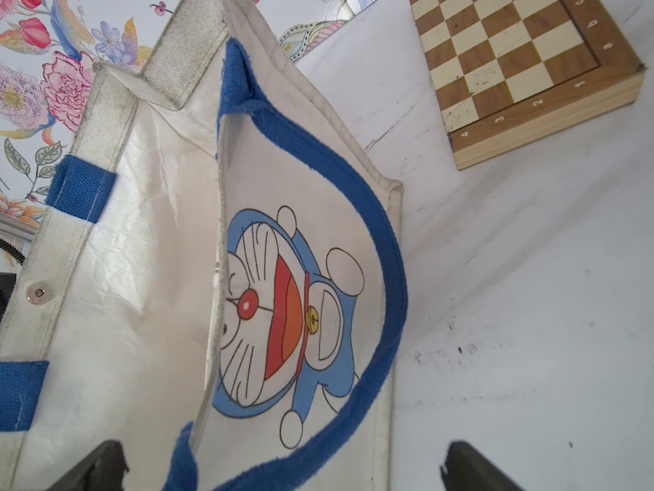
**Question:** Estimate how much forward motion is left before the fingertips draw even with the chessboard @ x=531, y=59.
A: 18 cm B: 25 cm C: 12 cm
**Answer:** B

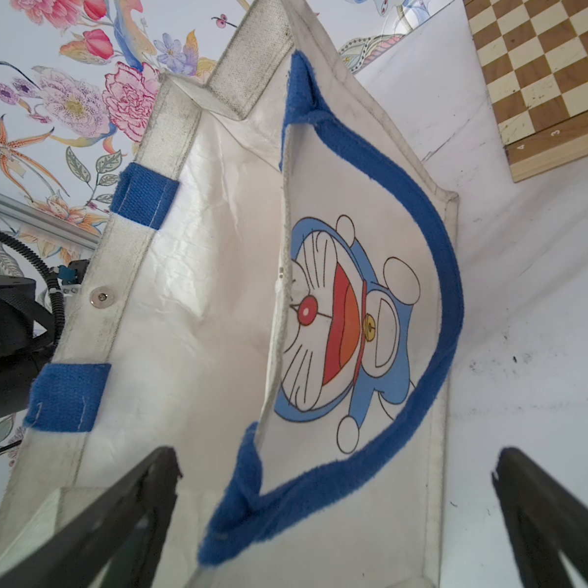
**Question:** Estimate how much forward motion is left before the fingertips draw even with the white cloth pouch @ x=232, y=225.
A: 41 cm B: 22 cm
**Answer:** B

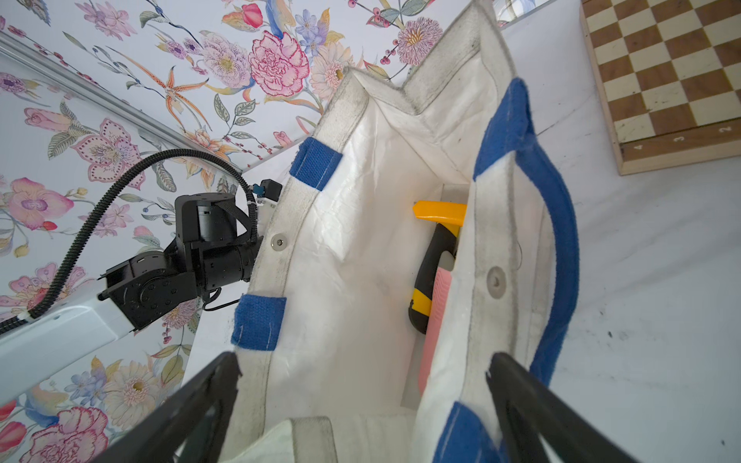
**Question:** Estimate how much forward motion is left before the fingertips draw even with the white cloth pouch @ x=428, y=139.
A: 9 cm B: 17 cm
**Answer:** B

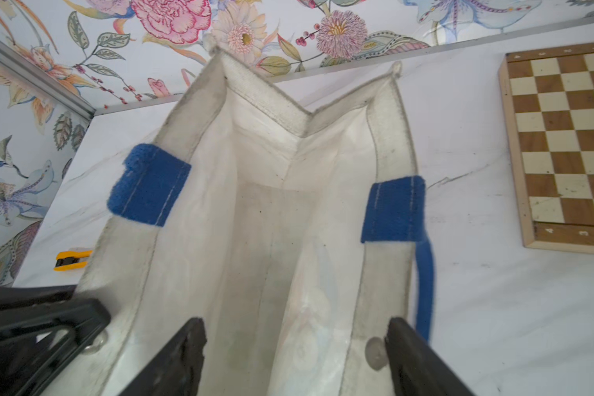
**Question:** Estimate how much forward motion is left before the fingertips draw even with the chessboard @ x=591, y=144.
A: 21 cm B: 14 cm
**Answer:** A

